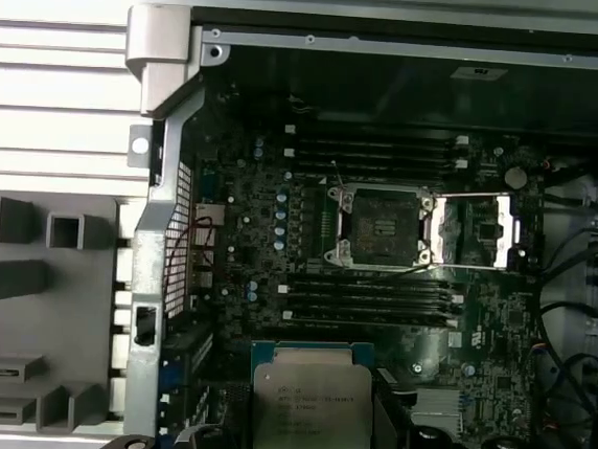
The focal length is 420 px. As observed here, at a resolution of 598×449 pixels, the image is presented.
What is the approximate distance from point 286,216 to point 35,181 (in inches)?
9.35

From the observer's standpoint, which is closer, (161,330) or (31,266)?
(161,330)

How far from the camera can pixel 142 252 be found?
209mm

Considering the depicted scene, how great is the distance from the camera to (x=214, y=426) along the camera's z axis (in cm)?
11.0

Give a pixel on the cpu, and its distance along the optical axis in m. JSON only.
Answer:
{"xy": [312, 417], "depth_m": 0.147}

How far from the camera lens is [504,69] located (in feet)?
0.773

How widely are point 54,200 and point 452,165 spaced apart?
356 mm

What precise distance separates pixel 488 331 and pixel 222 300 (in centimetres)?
23.7

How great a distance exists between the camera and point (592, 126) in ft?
1.150

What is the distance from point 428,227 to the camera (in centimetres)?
36.3

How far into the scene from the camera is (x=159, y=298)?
209 mm

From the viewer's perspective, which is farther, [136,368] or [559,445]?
[559,445]

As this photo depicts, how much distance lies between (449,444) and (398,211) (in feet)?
0.905

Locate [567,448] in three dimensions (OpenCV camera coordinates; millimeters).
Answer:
(239, 199, 366)

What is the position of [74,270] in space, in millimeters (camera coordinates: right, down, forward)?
(-204, 42, 367)

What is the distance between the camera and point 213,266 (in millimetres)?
350

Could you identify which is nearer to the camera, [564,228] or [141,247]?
[141,247]

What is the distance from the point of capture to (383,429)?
0.130 meters
